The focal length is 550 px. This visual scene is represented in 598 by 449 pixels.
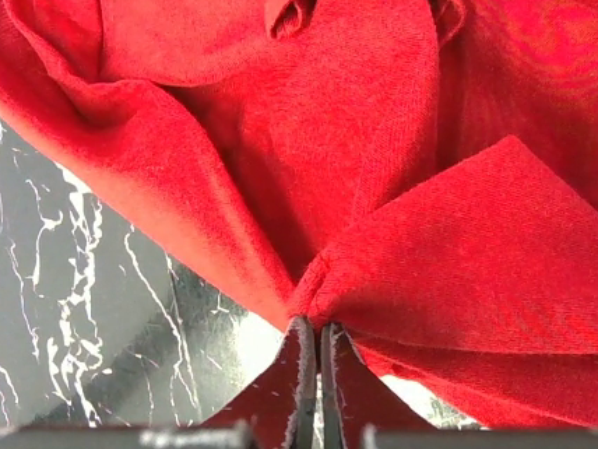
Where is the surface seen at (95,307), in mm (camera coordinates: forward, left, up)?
(294, 108, -44)

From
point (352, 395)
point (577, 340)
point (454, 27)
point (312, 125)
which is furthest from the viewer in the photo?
point (312, 125)

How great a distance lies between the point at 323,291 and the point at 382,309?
17 mm

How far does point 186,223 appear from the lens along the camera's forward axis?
20.7 centimetres

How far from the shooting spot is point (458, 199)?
0.153 metres

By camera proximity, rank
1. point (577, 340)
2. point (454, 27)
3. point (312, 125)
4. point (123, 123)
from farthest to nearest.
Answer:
point (123, 123)
point (312, 125)
point (454, 27)
point (577, 340)

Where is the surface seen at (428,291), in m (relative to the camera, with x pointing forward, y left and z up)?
(0.150, -0.036, -0.019)

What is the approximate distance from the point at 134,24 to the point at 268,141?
0.087 meters

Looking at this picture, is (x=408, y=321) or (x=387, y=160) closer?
(x=408, y=321)

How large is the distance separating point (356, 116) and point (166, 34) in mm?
98

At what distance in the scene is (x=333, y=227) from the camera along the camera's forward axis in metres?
0.201

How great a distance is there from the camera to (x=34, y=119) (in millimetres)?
236

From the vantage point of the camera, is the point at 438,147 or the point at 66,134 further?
the point at 66,134

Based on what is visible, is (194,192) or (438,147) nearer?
(438,147)

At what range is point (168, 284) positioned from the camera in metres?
0.266

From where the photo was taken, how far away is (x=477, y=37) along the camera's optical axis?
6.80 inches

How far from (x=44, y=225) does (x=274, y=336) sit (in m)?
0.154

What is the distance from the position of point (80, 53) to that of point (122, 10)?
2.8 cm

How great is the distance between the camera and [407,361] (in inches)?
6.17

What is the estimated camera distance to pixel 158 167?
0.699ft

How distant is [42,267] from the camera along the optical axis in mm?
312

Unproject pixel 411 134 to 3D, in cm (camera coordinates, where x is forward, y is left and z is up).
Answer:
(16.7, -3.4, 2.7)
